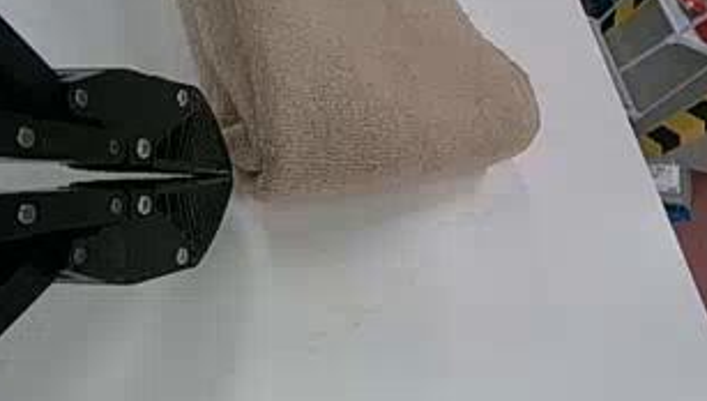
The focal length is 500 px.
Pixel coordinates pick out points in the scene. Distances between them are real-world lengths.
> how far between pixel (355,381) and pixel (90,386)
Use a full sentence.
A straight line from pixel (355,381) to pixel (90,386) would be 0.099 m long.
> Which one is more distant from the lens: pixel (429,144) or pixel (652,238)? Use a full sentence.
Between pixel (429,144) and pixel (652,238), the more distant from the lens is pixel (652,238).
> depth of pixel (514,210)
Use a full sentence.
Along the camera's viewing axis, pixel (514,210) is 0.309 m out.
> Pixel (705,229) is less than 4 m from camera, true?
yes
> closer to camera: pixel (355,381) or pixel (90,386)? Use a full sentence.
Pixel (355,381) and pixel (90,386) differ in depth, and the closer of them is pixel (90,386).
> For this image, determine the depth of pixel (254,284). Use a full sentence.
Measured from the camera, pixel (254,284) is 0.219 m away.
> How far off is pixel (514,210) from pixel (705,229)? Tell me briefly.
Straight-line distance, pixel (705,229) to pixel (514,210): 2.248 m.
